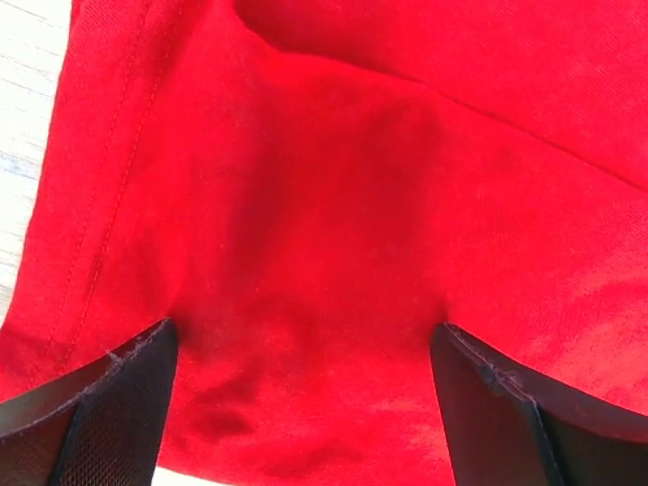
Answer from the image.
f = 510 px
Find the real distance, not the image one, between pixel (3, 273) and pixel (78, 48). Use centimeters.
6.7
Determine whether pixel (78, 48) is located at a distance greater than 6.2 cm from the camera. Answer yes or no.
yes
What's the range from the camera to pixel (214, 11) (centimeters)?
11.7
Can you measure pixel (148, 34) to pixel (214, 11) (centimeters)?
1.6
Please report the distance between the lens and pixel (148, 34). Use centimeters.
11.8
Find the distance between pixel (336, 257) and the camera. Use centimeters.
14.1
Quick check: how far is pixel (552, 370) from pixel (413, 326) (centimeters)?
4.7
